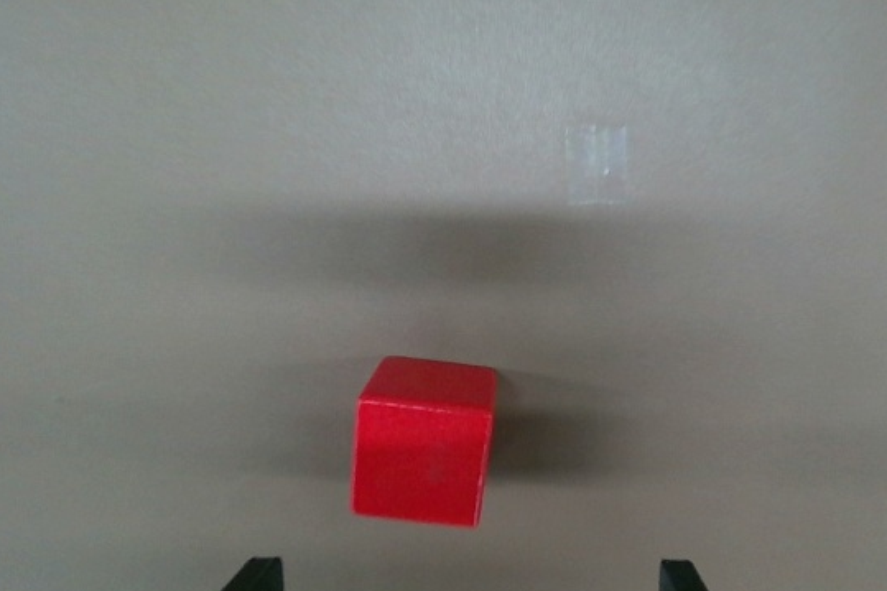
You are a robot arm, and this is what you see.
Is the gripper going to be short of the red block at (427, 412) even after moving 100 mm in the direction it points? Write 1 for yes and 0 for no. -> 0
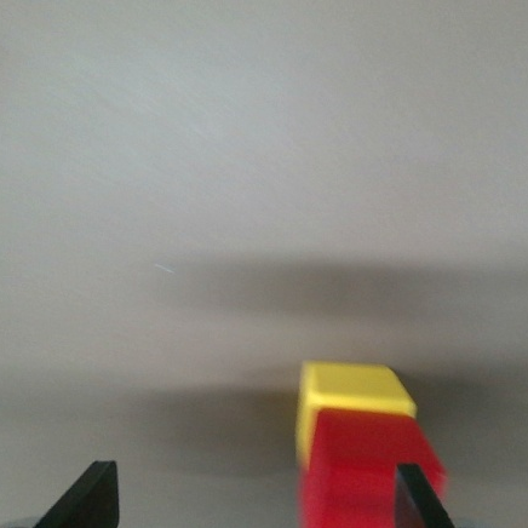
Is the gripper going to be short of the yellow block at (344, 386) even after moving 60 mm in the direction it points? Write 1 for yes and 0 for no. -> 1
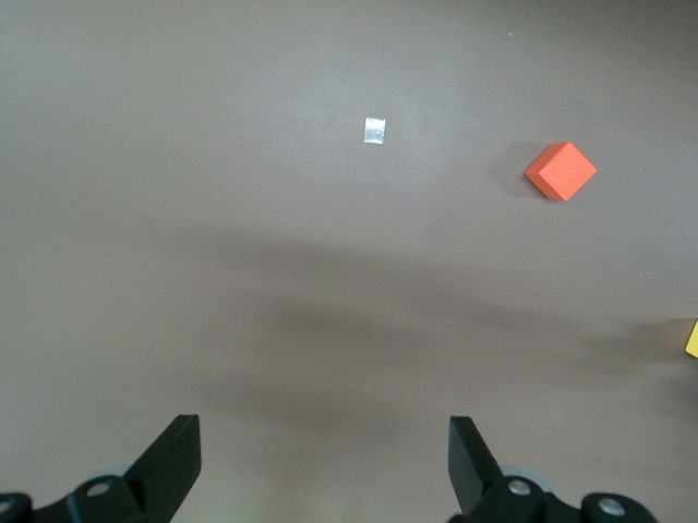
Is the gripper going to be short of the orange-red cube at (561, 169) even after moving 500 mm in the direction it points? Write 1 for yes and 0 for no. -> 0
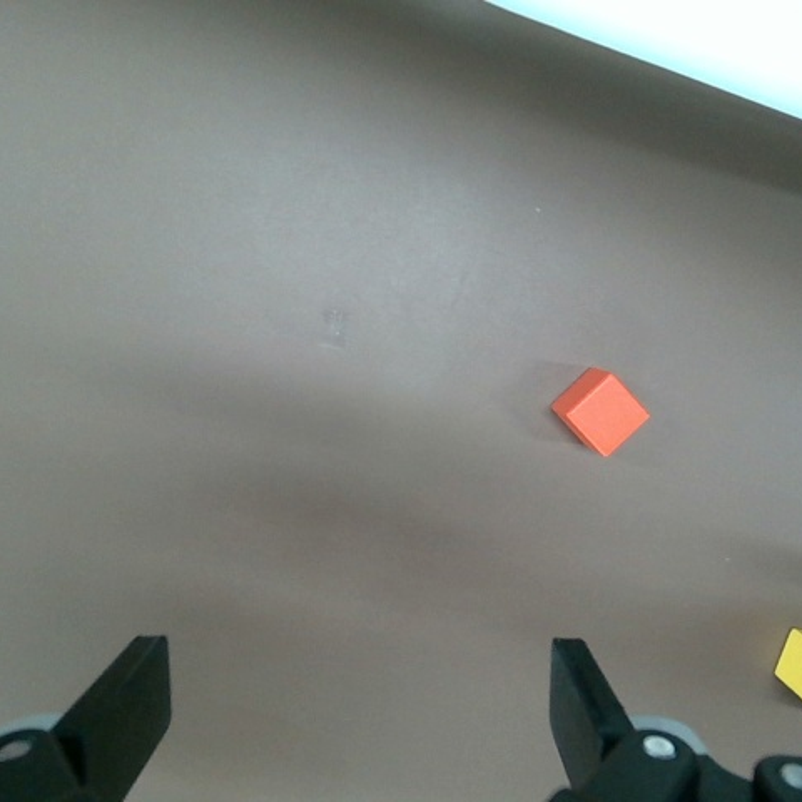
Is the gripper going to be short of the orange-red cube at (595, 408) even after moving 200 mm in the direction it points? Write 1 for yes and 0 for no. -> 1
